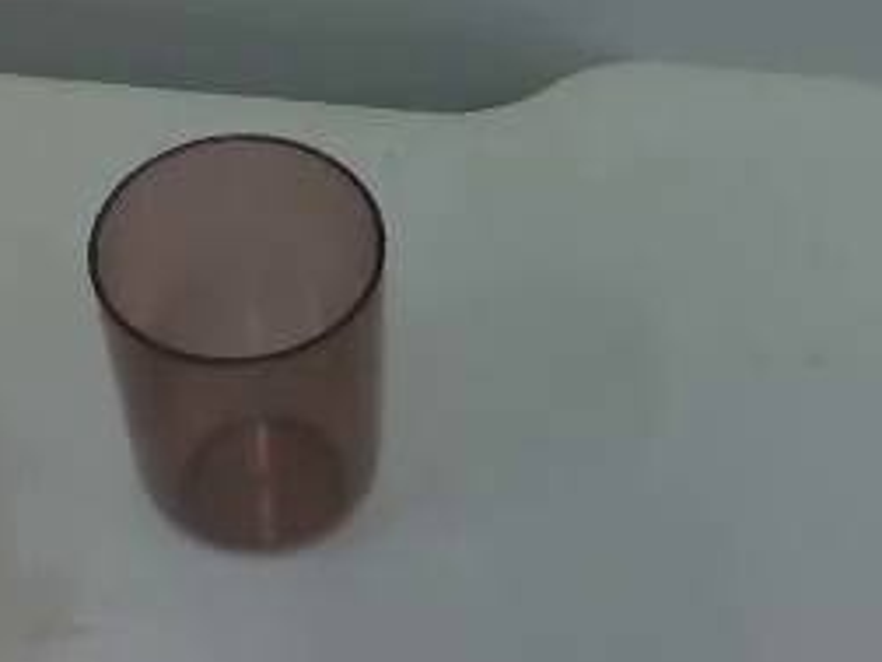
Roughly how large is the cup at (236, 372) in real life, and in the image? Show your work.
True size ≈ 10.6 cm
Endpoints: (236, 138), (236, 544)
Size in pixels = 544 − 138 = 406 px
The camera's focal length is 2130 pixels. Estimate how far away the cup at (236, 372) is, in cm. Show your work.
Depth = focal length × true size ÷ size in pixels = 2130 × 10.6 ÷ 406 = 55.6 cm
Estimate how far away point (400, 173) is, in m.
0.650
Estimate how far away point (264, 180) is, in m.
0.523
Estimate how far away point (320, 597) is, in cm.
55.3
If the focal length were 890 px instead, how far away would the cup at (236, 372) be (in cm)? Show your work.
Depth = focal length × true size ÷ size in pixels = 890 × 10.6 ÷ 406 = 23.2 cm
